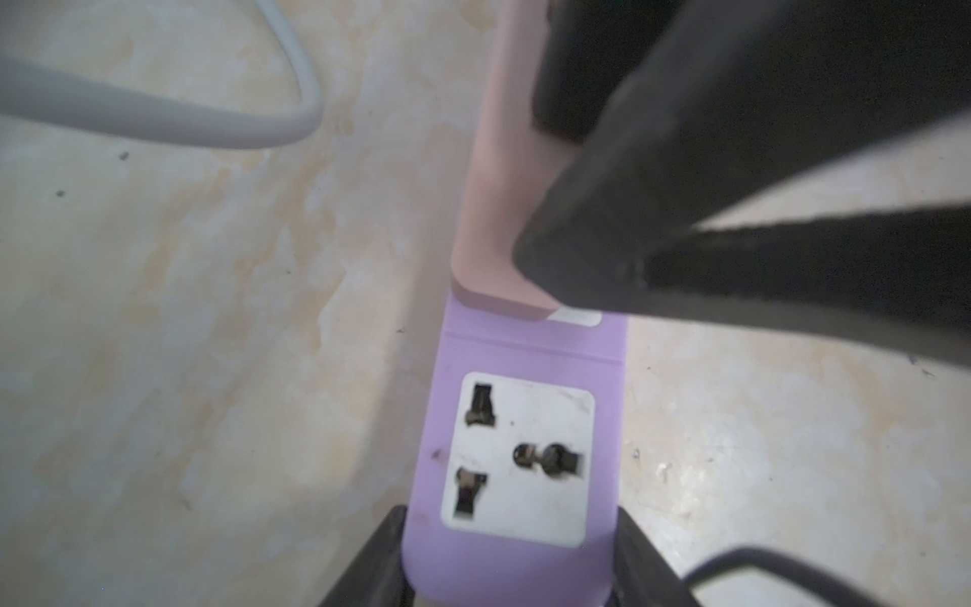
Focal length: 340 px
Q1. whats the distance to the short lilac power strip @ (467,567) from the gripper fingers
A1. Estimated at 28 mm.

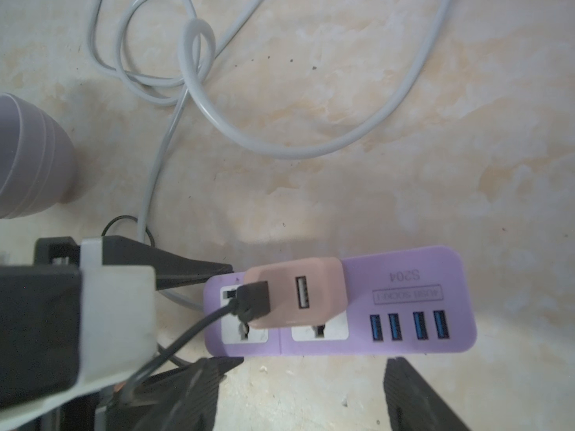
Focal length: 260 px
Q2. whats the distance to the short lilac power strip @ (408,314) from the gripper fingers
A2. Estimated at 60 mm.

